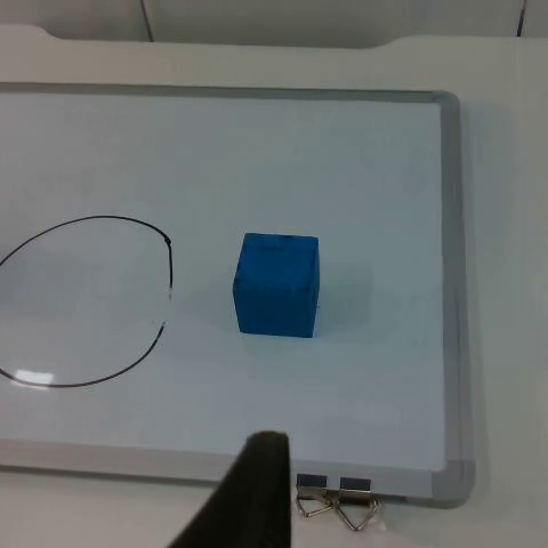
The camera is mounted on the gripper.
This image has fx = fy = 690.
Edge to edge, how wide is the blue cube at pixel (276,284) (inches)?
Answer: 2.2 inches
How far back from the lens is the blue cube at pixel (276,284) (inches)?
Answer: 17.2 inches
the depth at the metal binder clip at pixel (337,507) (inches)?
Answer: 15.6 inches
